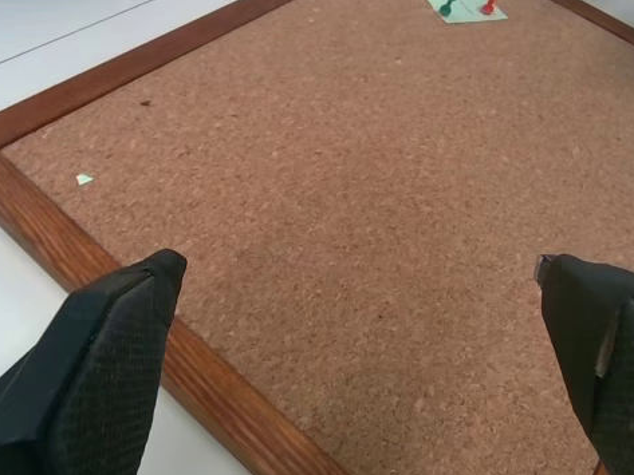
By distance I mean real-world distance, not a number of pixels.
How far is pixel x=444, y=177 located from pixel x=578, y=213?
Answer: They're about 6.8cm apart.
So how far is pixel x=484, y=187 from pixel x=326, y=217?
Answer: About 8.3cm, straight-line.
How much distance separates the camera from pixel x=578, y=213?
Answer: 25.5cm, roughly.
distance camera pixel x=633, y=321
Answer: Roughly 7.2cm.
